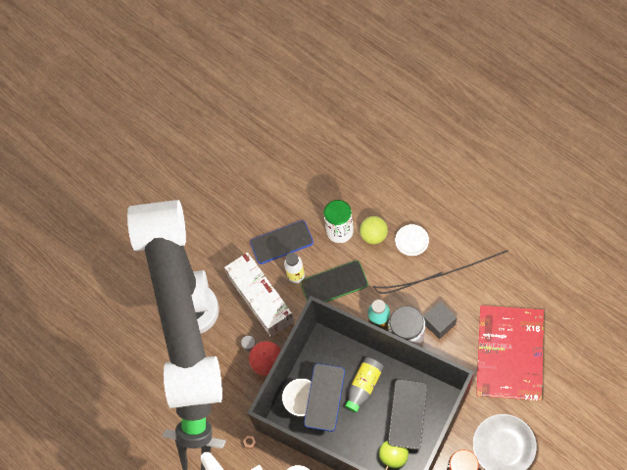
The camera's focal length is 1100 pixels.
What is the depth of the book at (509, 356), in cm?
262.8
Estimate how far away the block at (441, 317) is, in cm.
260.7
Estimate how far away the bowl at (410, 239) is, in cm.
268.1
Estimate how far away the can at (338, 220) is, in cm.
252.6
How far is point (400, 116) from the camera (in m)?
2.821
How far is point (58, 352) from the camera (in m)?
2.645
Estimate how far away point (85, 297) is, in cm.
269.3
